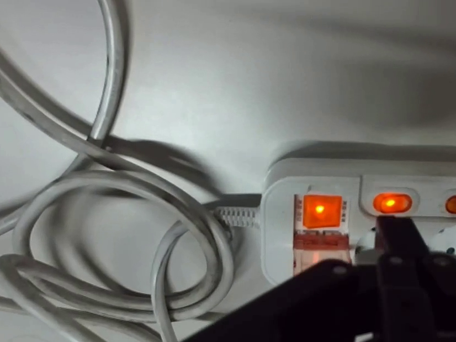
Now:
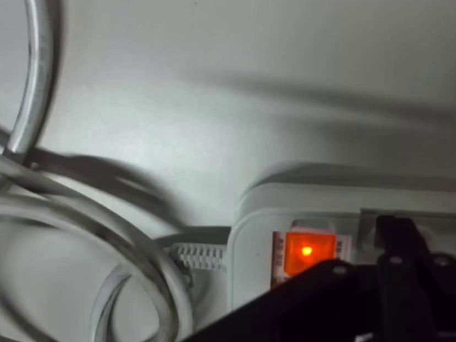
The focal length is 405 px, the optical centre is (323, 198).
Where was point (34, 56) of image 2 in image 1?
[111, 65]
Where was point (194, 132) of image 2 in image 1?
[230, 119]
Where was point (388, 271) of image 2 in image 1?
on the gripper
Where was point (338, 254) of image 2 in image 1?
[344, 211]
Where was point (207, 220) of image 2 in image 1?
[240, 188]
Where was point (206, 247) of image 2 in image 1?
[241, 210]
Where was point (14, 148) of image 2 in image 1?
[95, 136]
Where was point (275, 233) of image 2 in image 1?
[296, 195]
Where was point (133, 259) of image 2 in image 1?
[191, 217]
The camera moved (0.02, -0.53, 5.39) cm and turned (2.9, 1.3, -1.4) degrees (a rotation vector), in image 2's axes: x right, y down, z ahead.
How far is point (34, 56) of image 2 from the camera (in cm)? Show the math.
In image 1: (111, 65)
Lens distortion: small
Corrected for the turn = (111, 65) rotated by (-2.9, -1.3, 1.4) degrees = (106, 81)
Disparity in x = 106 - 34 = 72 px
Pixels from centre = 106 - 323 = -217 px
Depth = (focal length * move right - pixels from centre * move ahead) / disparity = (405 * 0.02 - (-217) * 5.39) / 72 = (8.1 - (-1169.63)) / 72 = 1177.73 / 72 = 16.4 cm
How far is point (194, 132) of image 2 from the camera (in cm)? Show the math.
In image 1: (230, 119)
Lens distortion: small
Corrected for the turn = (230, 119) rotated by (-2.9, -1.3, 1.4) degrees = (223, 137)
Disparity in x = 223 - 194 = 29 px
Pixels from centre = 223 - 323 = -100 px
Depth = (focal length * move right - pixels from centre * move ahead) / disparity = (405 * 0.02 - (-100) * 5.39) / 29 = (8.1 - (-539)) / 29 = 547.1 / 29 = 18.9 cm
